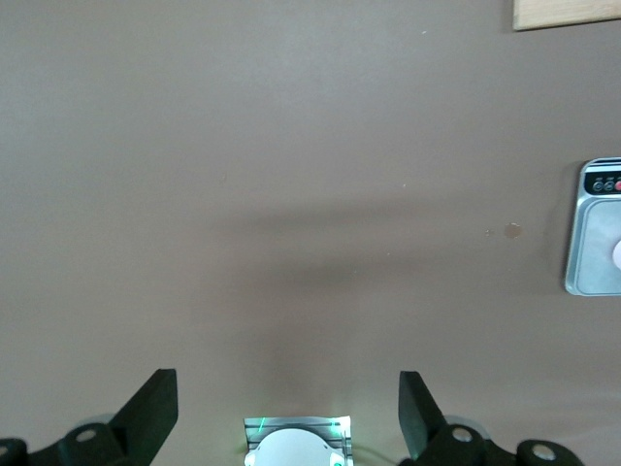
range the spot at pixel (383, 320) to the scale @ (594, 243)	32.1 centimetres.
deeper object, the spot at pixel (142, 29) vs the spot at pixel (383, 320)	The spot at pixel (383, 320).
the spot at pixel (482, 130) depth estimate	51.8 centimetres.
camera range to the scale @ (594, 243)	52.3 centimetres.
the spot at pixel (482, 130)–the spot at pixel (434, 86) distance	9.1 centimetres.
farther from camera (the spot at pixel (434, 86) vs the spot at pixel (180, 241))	The spot at pixel (180, 241).
